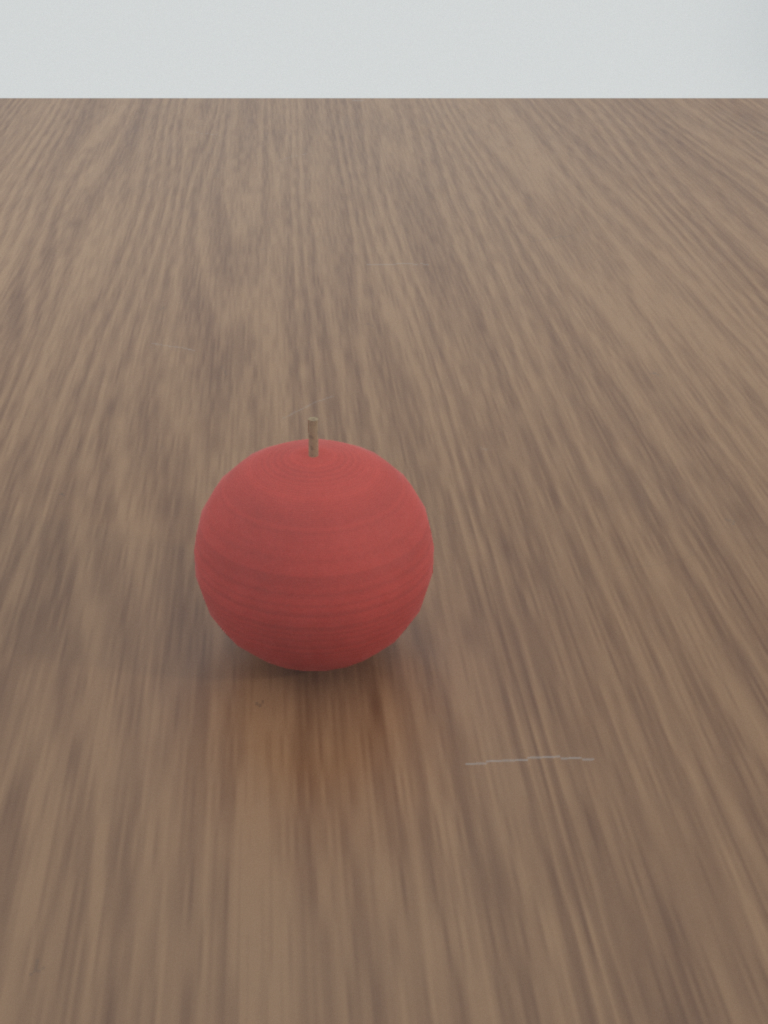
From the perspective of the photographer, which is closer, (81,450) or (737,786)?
(737,786)

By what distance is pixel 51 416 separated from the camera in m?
0.492

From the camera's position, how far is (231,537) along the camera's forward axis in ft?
1.075

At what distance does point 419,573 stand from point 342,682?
1.49 inches

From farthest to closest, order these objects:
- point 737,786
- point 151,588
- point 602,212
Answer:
point 602,212 → point 151,588 → point 737,786

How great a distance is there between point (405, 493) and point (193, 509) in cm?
11.4

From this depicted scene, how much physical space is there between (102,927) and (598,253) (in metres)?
0.482

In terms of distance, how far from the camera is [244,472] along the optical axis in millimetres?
338

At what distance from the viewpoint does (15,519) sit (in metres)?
0.424

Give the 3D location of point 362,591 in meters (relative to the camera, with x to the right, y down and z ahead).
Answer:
(-0.005, 0.019, 0.325)

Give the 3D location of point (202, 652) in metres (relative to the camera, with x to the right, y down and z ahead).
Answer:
(-0.049, 0.038, 0.362)

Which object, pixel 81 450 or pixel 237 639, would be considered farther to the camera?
pixel 81 450

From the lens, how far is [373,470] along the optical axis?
338 mm

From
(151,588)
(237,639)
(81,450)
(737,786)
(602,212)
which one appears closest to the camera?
(737,786)

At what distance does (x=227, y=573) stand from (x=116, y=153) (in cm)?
57.3

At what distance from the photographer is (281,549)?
32.1 centimetres

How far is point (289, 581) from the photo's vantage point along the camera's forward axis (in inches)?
12.66

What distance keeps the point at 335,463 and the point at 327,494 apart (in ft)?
0.039

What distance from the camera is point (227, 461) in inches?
18.21

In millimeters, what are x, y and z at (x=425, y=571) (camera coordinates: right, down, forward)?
(11, 15, 341)

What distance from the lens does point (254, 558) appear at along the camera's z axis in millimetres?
324

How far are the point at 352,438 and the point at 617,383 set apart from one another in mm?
117
